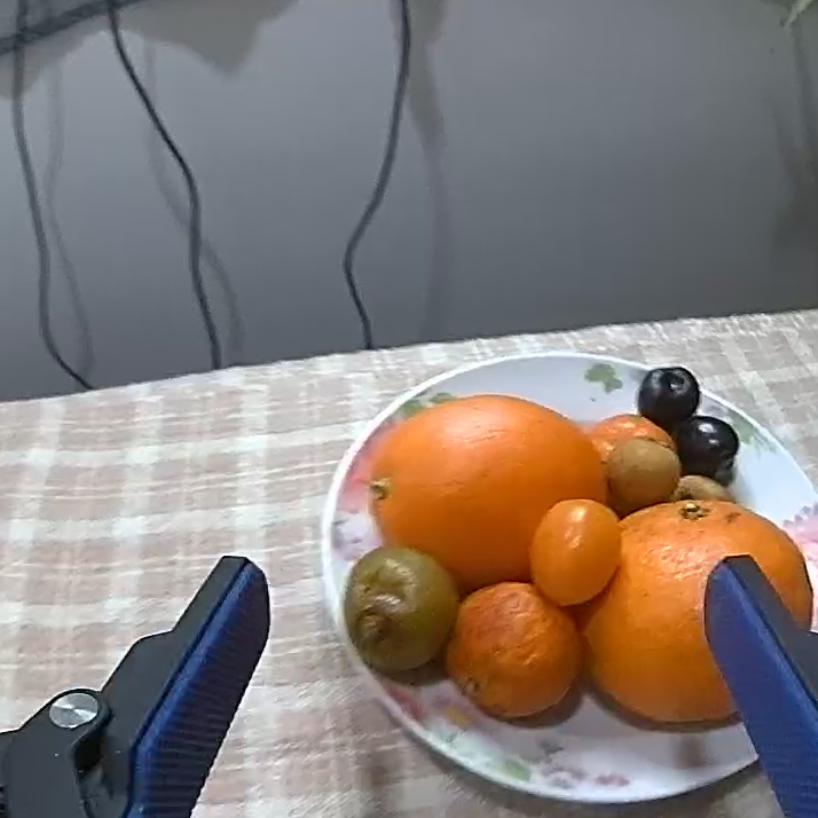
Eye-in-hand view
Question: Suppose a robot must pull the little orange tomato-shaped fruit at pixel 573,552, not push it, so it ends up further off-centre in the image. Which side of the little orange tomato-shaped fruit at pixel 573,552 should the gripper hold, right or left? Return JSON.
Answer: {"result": "right"}

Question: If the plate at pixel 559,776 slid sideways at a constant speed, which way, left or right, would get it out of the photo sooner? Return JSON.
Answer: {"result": "right"}

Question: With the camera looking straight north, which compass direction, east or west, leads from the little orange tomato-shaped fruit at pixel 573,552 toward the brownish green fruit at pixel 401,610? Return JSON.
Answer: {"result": "west"}

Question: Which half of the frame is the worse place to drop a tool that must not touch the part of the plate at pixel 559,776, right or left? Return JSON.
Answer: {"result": "right"}

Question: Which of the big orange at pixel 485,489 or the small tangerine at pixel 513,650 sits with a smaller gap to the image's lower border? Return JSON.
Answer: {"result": "the small tangerine"}

